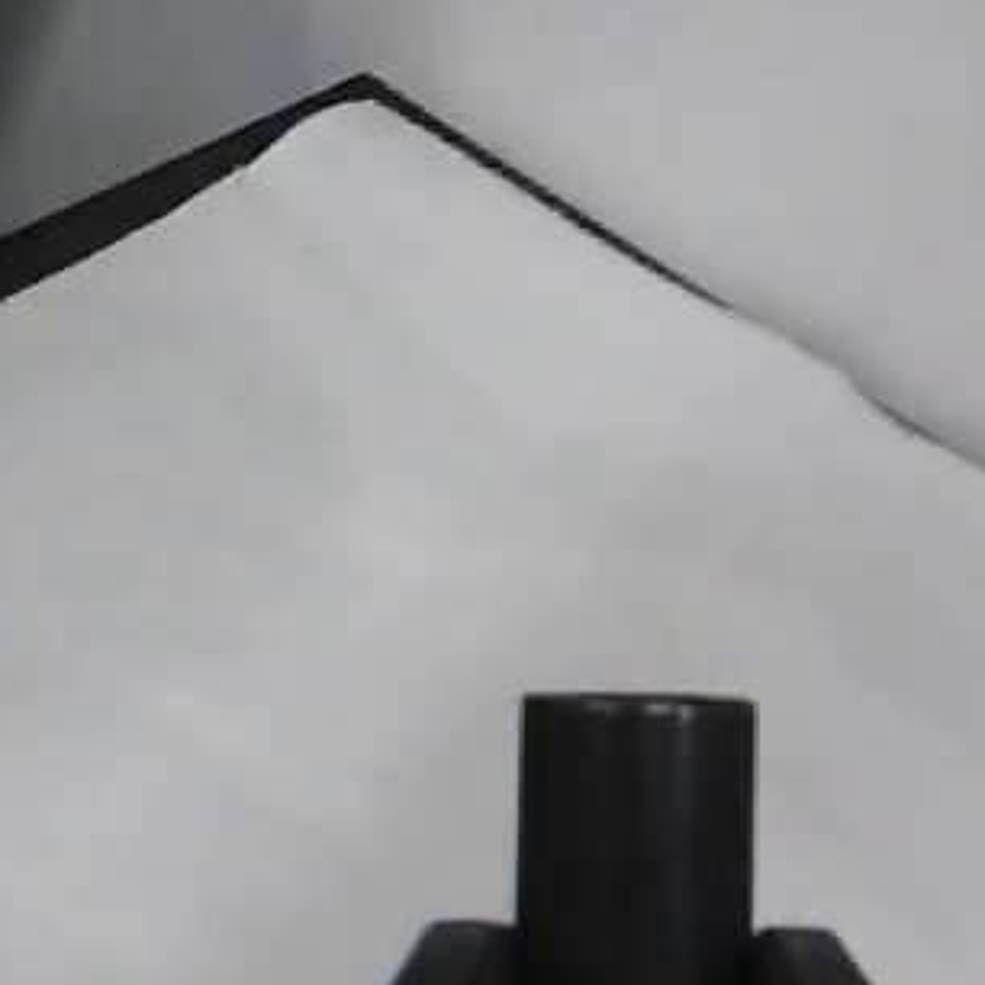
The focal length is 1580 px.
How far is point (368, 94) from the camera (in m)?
0.781
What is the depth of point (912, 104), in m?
0.678
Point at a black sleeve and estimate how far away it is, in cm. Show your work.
Location: (638, 803)
Edges: (516, 940), (751, 943)
Apparent size = √((751 − 516)² + (943 − 940)²) = 235 px
Real size ≈ 1.7 cm
Distance = focal length × real size / apparent size = 1580 × 1.7 / 235 = 11.4 cm
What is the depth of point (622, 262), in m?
0.760
